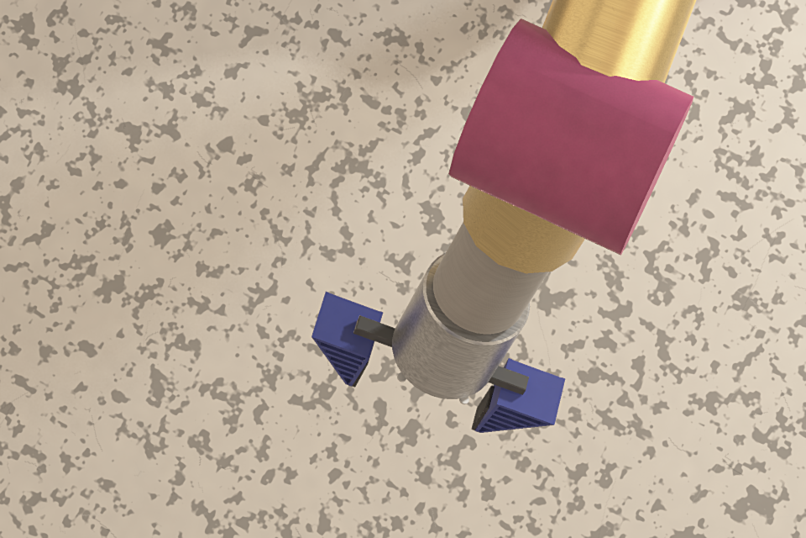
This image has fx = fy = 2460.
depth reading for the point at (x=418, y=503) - 167.4 cm
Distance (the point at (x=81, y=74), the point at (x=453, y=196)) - 27.8 cm
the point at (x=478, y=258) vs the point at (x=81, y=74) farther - the point at (x=81, y=74)
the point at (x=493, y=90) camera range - 106.7 cm
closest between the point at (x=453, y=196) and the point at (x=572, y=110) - the point at (x=572, y=110)
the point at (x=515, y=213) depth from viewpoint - 111.1 cm
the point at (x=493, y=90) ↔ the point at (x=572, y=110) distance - 3.5 cm
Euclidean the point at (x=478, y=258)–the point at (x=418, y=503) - 54.1 cm
